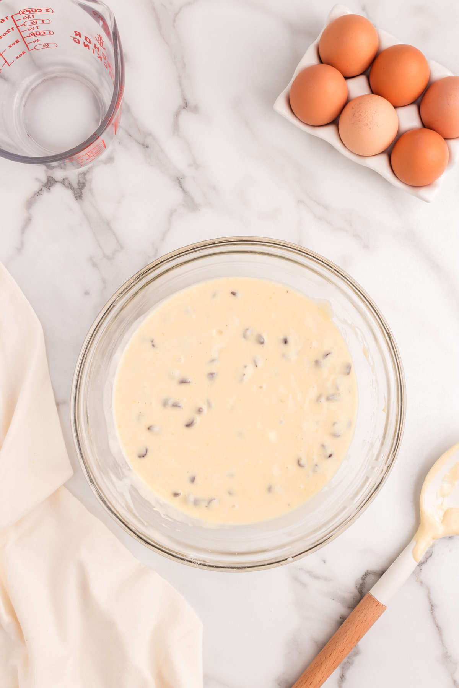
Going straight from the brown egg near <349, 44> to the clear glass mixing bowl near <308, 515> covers 35.7 cm.
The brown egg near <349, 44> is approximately 4.3 cm in width.
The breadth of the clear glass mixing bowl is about 25.5 cm.
